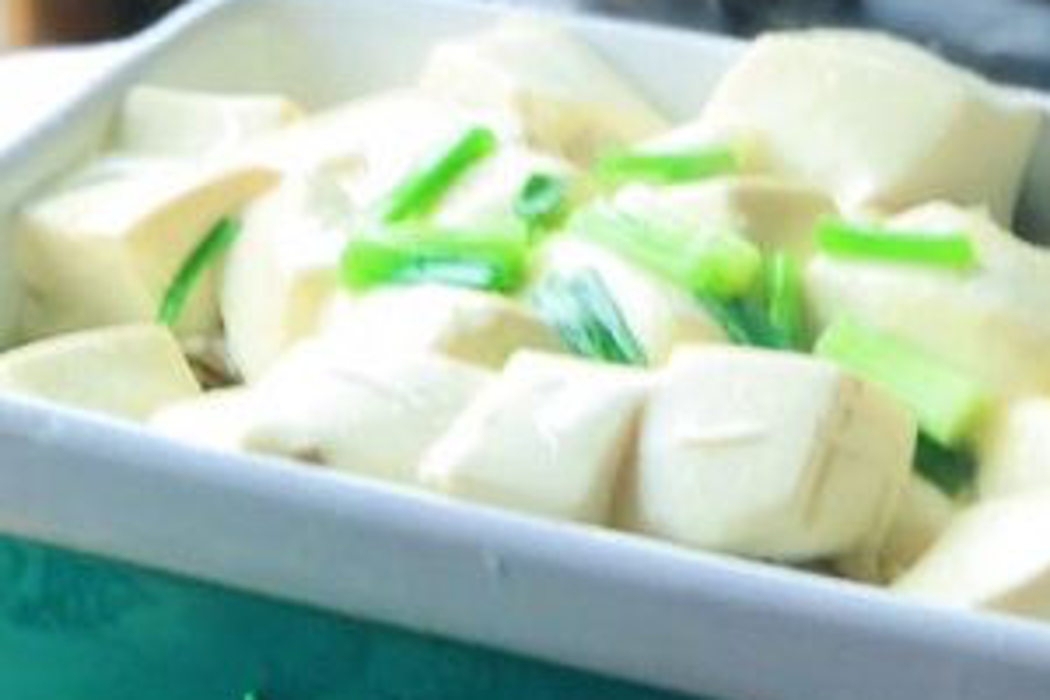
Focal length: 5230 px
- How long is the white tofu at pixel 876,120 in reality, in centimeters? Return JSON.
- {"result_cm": 4.3}
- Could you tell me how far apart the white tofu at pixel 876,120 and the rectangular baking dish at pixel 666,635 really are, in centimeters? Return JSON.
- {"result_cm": 10.8}
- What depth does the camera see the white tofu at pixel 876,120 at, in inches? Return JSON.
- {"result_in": 27.6}
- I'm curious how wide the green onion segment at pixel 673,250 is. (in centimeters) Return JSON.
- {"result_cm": 0.7}
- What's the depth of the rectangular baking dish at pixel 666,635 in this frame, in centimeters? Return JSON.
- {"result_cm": 62.2}
